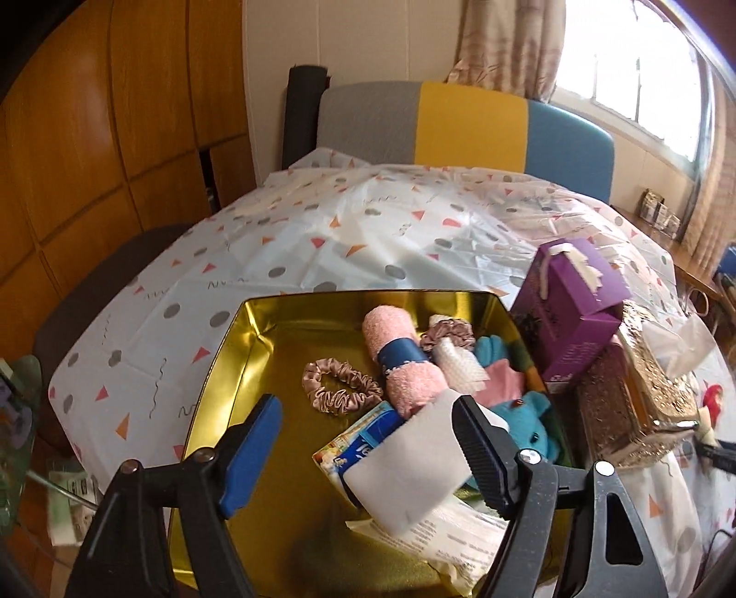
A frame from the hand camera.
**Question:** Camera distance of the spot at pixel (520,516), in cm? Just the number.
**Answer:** 4.7

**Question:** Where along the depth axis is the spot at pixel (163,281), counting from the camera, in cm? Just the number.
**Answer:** 42.3

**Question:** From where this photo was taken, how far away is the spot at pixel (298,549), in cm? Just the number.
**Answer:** 15.3

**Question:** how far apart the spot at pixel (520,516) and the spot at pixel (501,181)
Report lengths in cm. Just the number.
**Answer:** 93.0

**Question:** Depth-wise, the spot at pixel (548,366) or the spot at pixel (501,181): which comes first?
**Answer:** spot at pixel (548,366)

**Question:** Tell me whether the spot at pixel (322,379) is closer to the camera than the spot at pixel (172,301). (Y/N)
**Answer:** Y.

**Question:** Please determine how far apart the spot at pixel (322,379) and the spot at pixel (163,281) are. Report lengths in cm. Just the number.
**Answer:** 39.5

